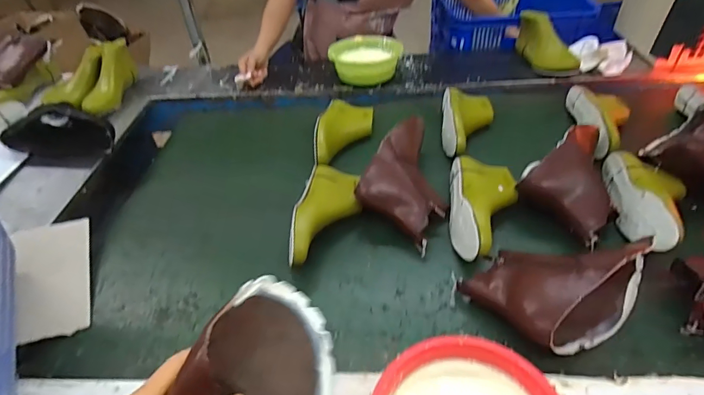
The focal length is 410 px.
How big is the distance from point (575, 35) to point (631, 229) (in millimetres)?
753

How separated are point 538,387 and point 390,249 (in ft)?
1.072

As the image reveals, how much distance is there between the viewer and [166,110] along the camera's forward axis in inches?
44.53

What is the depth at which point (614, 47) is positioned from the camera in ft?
3.478

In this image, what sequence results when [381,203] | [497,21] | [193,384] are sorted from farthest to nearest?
[497,21] → [381,203] → [193,384]

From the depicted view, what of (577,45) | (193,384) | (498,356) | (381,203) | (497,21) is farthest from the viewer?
(497,21)

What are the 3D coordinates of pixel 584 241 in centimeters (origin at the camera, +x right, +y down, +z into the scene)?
(37.0, 7.0, 65.2)

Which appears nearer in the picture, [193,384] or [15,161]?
[193,384]

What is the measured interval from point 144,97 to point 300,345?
0.991 m

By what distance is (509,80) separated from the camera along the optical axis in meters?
1.070

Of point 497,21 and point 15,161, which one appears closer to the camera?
point 15,161

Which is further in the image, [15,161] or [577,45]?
[577,45]

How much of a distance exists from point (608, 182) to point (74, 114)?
41.66 inches

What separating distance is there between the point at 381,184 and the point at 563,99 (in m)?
0.583

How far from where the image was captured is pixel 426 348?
44.5 centimetres

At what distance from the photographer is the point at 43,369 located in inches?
22.41

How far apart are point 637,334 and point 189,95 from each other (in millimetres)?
1109

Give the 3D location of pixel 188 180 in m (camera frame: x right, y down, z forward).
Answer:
(-0.347, -0.036, 0.870)

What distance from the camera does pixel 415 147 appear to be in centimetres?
79.1

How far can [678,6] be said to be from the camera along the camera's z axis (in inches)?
37.44

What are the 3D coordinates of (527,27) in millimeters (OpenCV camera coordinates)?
(480, -467, 1124)

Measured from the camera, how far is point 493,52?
3.942 ft

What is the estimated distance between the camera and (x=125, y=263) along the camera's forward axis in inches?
28.23
